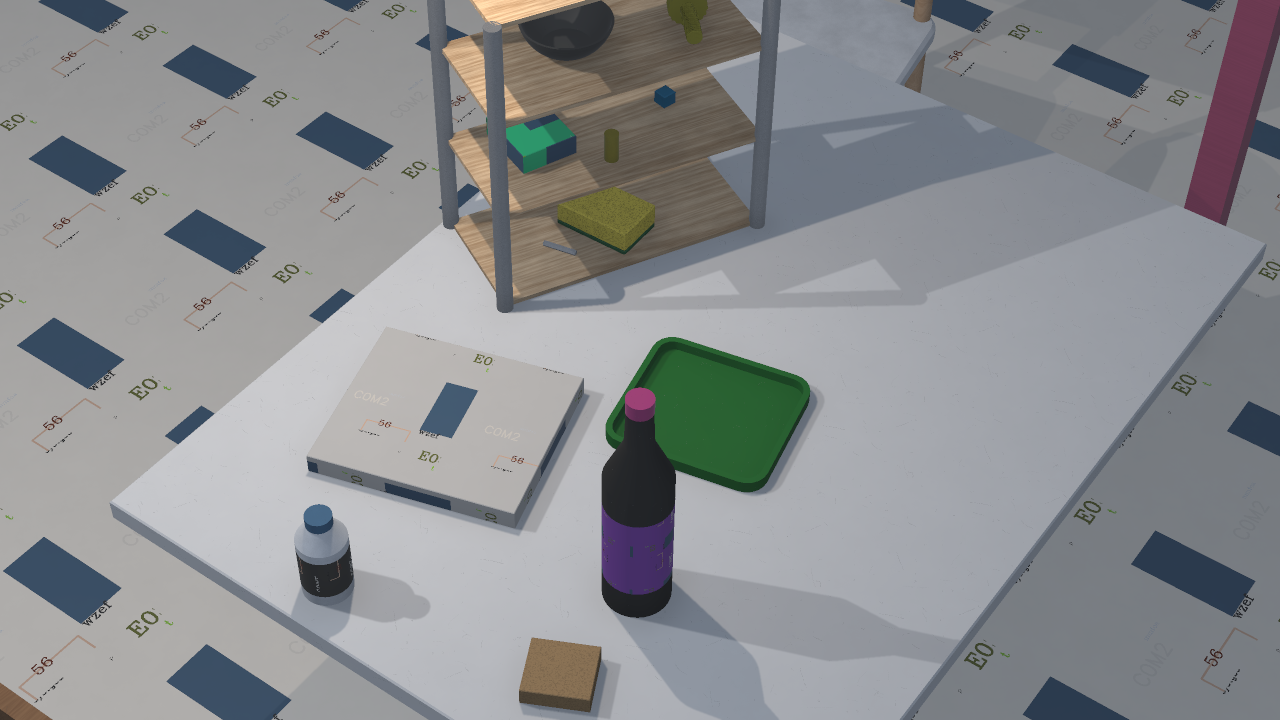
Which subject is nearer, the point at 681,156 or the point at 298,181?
the point at 681,156

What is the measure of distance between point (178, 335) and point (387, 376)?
1.173 metres

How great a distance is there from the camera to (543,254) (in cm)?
265.4

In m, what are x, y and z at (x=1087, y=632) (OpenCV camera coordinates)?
(0.661, 0.403, 3.136)

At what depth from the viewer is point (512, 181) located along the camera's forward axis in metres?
2.539

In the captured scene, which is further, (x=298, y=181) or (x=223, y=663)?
(x=298, y=181)

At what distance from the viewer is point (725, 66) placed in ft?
9.626

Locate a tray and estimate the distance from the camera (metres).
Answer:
[716, 412], 2.473 metres

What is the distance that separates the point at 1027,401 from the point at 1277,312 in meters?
1.292

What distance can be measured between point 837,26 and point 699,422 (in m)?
1.147

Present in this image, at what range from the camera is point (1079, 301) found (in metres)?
2.615

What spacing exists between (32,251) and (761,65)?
167.9 cm

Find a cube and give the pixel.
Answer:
[664, 96]

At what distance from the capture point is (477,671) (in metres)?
2.215

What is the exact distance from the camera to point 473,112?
3964 mm

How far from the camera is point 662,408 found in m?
2.477

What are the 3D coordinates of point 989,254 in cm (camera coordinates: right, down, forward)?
(44.0, -13.3, 267.3)

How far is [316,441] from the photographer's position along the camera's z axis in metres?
2.402

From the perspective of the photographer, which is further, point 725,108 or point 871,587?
point 725,108
